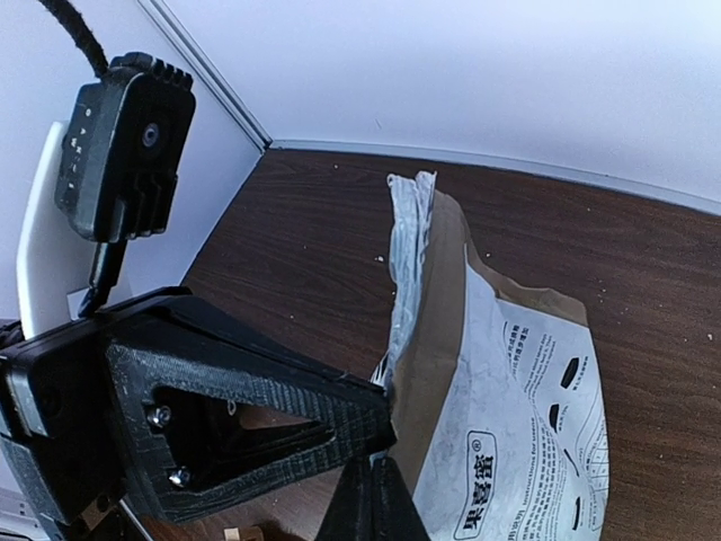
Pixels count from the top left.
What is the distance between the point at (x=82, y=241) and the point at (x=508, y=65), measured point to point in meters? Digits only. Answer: 0.442
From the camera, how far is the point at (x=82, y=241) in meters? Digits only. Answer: 0.099
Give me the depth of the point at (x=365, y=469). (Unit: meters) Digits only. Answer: 0.083
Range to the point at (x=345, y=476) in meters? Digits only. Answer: 0.079
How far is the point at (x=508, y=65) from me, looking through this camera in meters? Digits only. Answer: 0.380
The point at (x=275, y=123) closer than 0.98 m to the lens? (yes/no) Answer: Yes.
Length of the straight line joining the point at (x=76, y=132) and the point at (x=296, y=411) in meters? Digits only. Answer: 0.096
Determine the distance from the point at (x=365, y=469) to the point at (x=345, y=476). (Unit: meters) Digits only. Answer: 0.006
